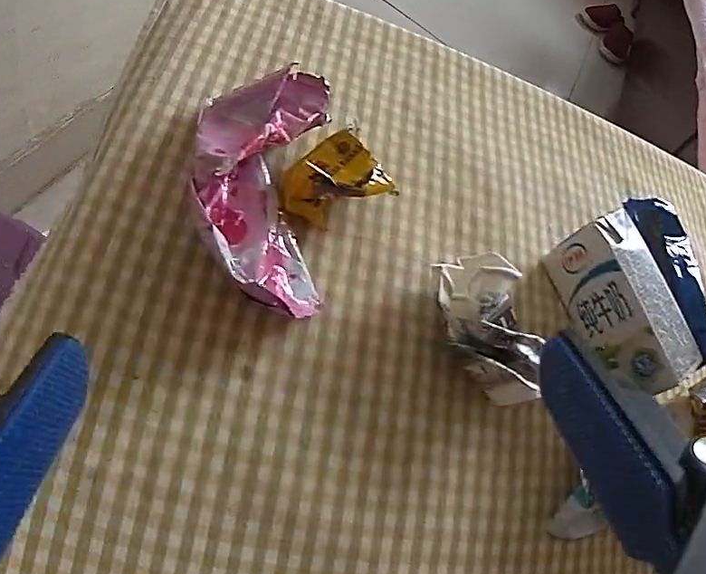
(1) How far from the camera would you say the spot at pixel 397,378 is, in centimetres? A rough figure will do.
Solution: 27cm
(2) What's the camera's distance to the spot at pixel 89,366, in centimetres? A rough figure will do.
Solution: 22cm
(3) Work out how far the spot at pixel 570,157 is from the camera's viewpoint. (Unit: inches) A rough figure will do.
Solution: 16in
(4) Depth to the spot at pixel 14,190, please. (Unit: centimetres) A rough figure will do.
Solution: 64cm
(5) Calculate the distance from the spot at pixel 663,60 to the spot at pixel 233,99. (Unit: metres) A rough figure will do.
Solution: 1.37m
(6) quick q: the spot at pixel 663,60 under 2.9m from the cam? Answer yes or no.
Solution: Yes
